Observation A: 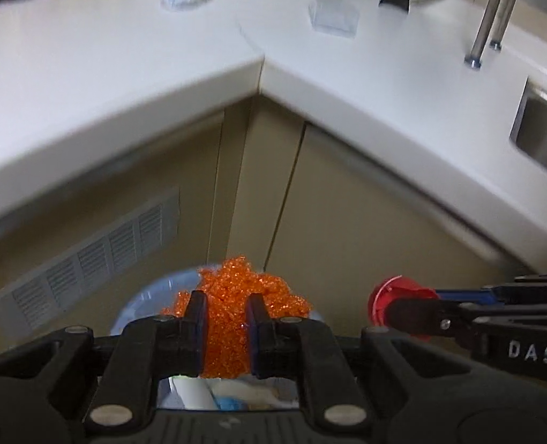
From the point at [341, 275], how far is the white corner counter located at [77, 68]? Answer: 0.361 m
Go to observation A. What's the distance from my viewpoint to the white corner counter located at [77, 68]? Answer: 0.296 m
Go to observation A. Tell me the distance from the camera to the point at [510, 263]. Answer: 0.313 m
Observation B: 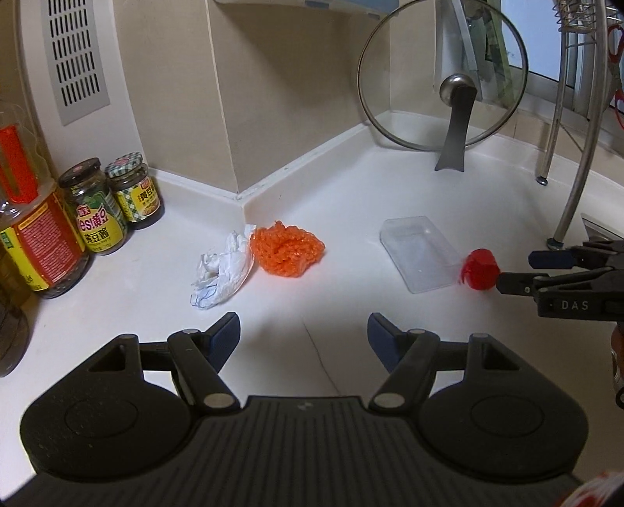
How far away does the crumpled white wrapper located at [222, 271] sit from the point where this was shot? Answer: 0.258 m
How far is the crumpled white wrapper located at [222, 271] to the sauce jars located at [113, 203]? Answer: 0.210 m
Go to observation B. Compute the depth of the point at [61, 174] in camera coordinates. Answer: 0.294 m
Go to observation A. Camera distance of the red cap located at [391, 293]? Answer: 0.199 m
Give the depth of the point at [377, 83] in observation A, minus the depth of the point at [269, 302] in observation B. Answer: 0.105 m
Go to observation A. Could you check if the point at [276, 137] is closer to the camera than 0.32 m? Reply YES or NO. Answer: NO
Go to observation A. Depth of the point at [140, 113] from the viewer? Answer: 0.278 m
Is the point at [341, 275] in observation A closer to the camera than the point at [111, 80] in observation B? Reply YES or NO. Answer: NO
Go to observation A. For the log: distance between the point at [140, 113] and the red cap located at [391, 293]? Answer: 0.214 m
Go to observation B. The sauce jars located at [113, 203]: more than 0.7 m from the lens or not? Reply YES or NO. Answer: NO
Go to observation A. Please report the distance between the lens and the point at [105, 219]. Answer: 0.343 m
